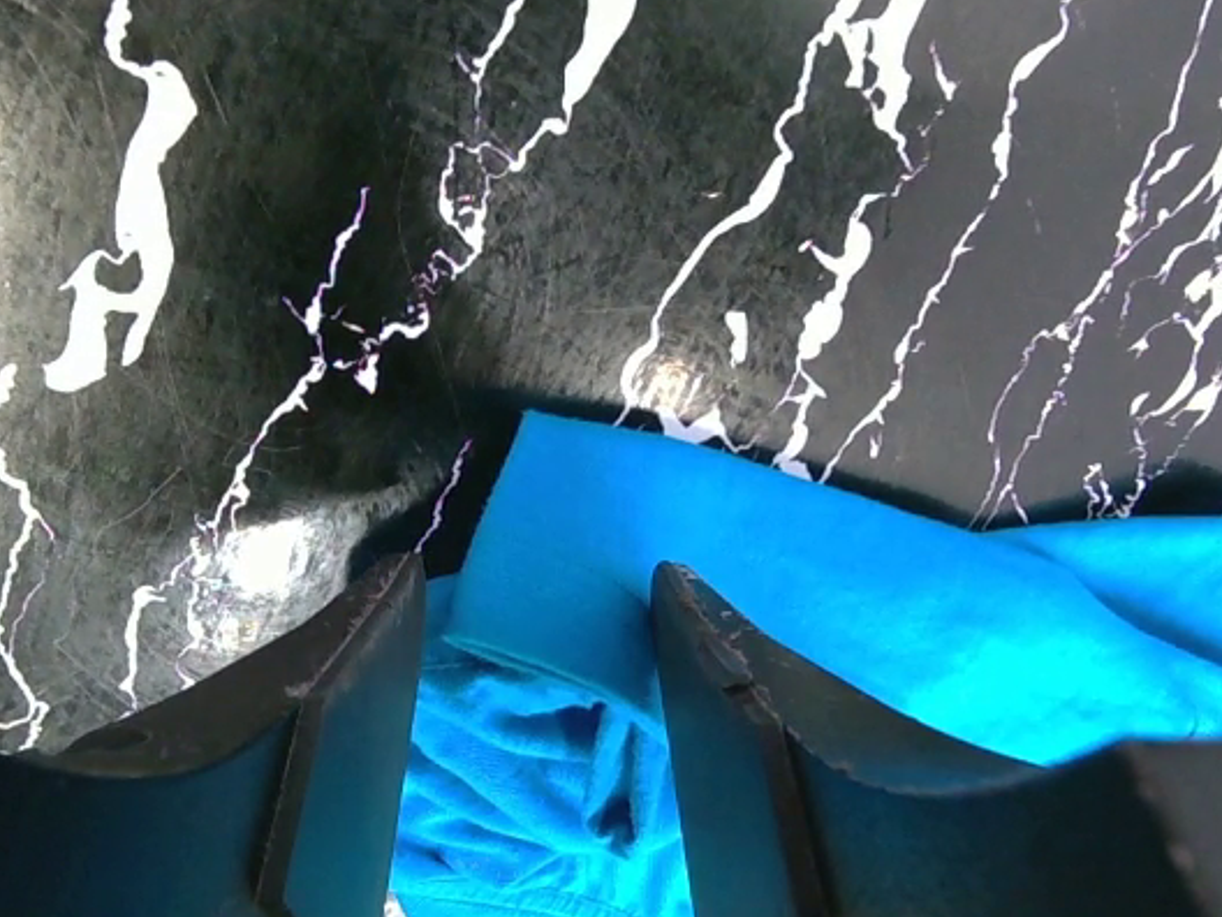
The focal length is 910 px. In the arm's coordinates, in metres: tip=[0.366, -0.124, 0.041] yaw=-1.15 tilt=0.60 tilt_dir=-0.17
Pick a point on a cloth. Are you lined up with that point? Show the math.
Cloth: pixel (1047, 642)
Where the gripper would land if lowered vertically: (535, 584)
Offset right in the image: about 0.120 m
Offset up in the image: about -0.033 m
Image right, in the arm's axes = (cos(yaw), sin(yaw)) = (cos(-1.15), sin(-1.15)) = (0.408, -0.913)
Image up, in the arm's axes = (-sin(yaw), cos(yaw)) = (0.913, 0.408)
Move = offset right * image right + offset up * image up = 0.120 * (0.408, -0.913) + (-0.033) * (0.913, 0.408) = (0.019, -0.123) m
Target = tip + move = (0.366, -0.124) + (0.019, -0.123) = (0.385, -0.247) m
Length of the move = sqrt(0.019^2 + (-0.123)^2) = 0.124 m
Lined up (within 0.02 m)? 0.124 >= 0.02, so no
